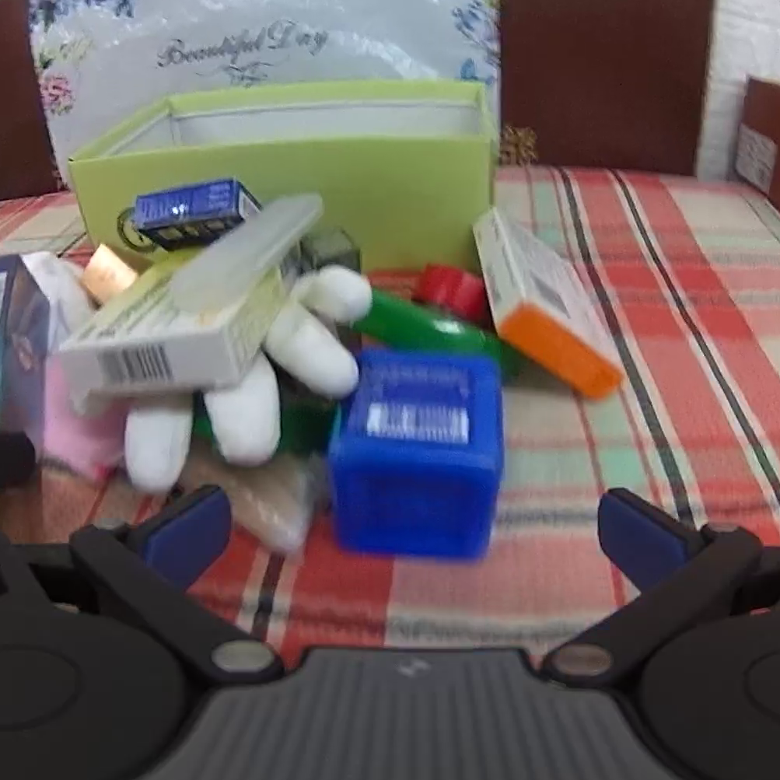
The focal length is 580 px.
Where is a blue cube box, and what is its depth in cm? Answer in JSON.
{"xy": [419, 453], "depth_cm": 16.7}
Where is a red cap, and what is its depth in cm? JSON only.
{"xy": [452, 291], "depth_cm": 28.1}
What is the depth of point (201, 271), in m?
0.201
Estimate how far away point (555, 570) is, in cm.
18.7
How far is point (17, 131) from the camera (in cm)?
51.7
